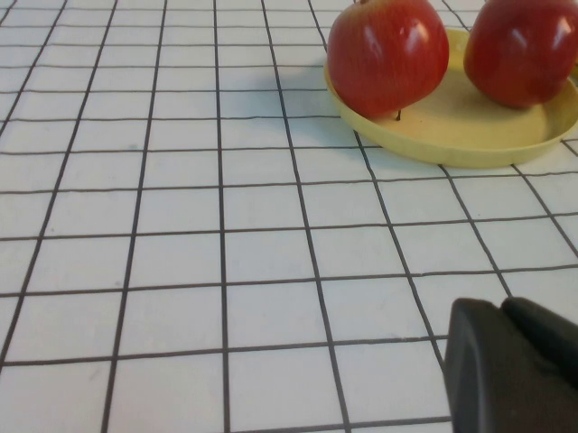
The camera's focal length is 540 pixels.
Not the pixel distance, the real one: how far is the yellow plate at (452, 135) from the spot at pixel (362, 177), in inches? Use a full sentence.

The straight-line distance between the yellow plate at (452, 135) and the spot at pixel (362, 177) is 3.2 in.

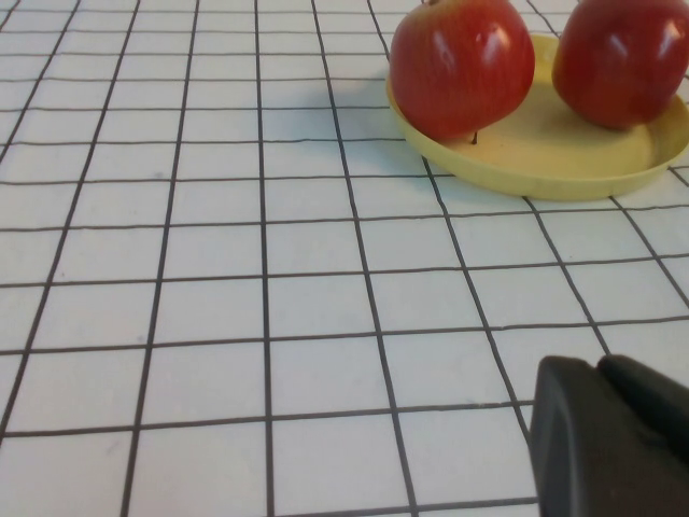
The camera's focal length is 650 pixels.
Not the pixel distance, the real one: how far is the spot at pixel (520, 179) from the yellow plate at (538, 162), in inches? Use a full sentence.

The straight-line distance between the spot at pixel (520, 179) and the yellow plate at (538, 162) is 1.8 in.

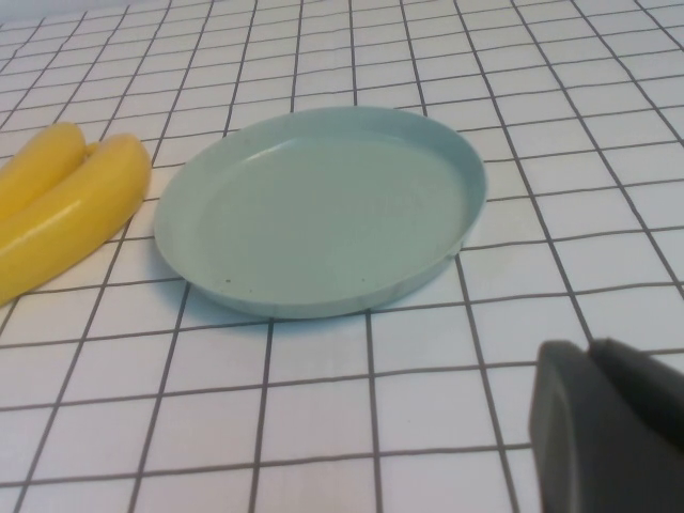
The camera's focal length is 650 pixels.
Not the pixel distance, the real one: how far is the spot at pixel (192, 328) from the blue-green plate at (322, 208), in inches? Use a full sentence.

The straight-line distance between the spot at pixel (192, 328) and the blue-green plate at (322, 208) is 4.4 in.

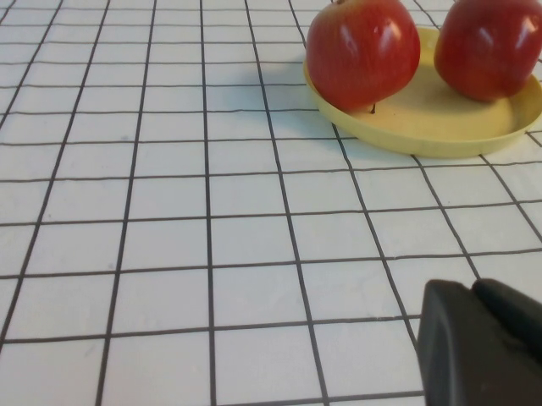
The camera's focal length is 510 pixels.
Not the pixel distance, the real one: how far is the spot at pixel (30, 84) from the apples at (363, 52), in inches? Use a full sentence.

The straight-line distance between the spot at pixel (30, 84) and the apples at (363, 52) is 10.2 in.

